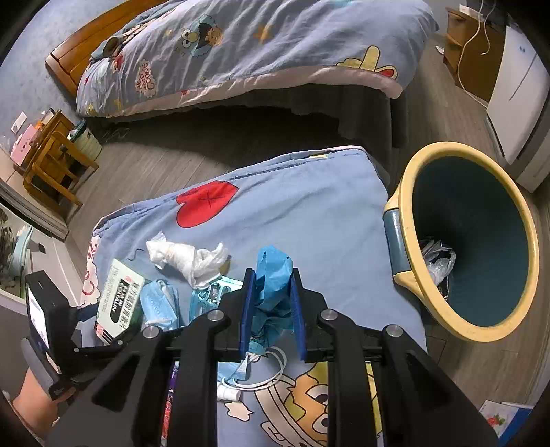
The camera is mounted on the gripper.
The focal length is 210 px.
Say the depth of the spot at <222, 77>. Roughly 0.396 meters.
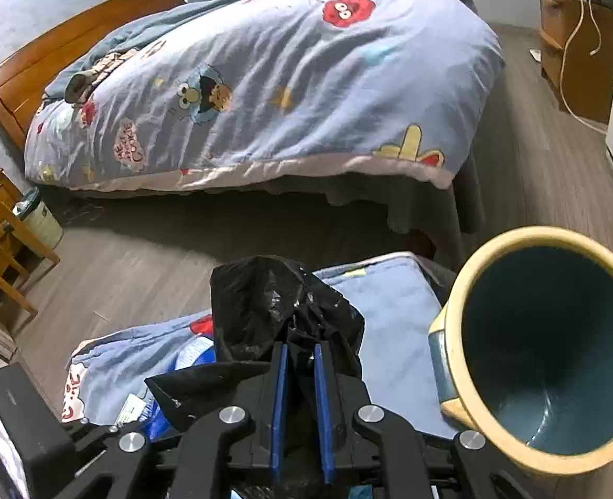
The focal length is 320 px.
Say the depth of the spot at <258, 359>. Roughly 0.139 meters.
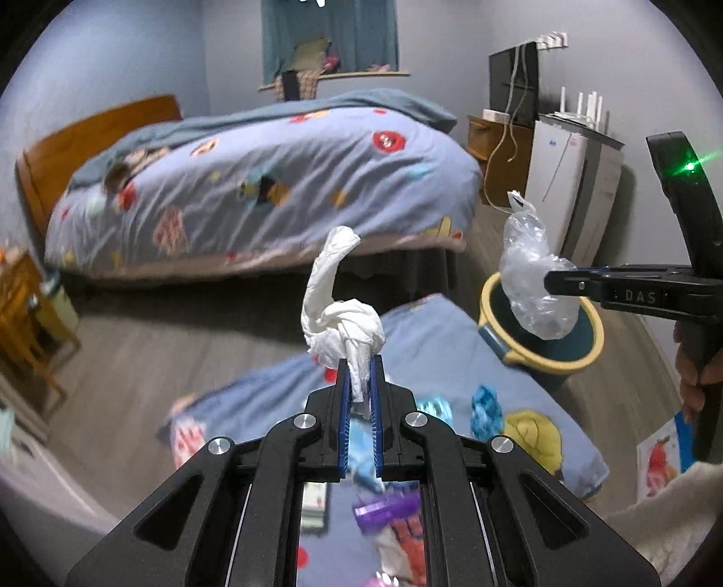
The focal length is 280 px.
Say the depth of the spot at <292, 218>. Roughly 0.613 meters.
